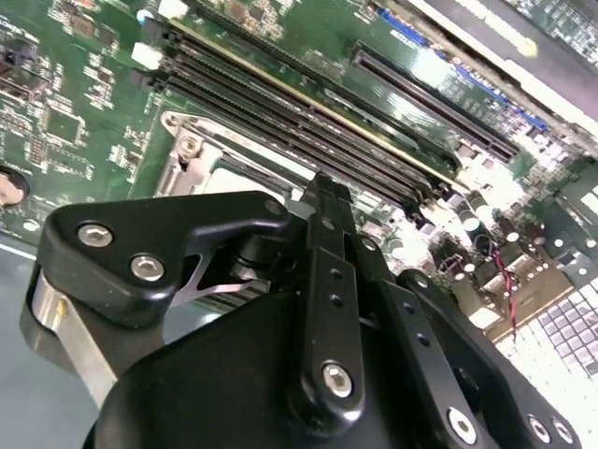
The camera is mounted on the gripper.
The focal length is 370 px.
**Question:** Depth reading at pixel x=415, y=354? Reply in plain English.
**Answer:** Pixel x=415, y=354 is at a depth of 7.5 centimetres.

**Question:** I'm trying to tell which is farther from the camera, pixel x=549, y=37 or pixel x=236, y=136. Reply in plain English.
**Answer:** Between pixel x=549, y=37 and pixel x=236, y=136, the more distant from the lens is pixel x=236, y=136.

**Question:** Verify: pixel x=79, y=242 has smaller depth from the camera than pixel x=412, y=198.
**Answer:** Yes.

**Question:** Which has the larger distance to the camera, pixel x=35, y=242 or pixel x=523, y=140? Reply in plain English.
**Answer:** Comparing pixel x=523, y=140 and pixel x=35, y=242, the more distant object is pixel x=35, y=242.

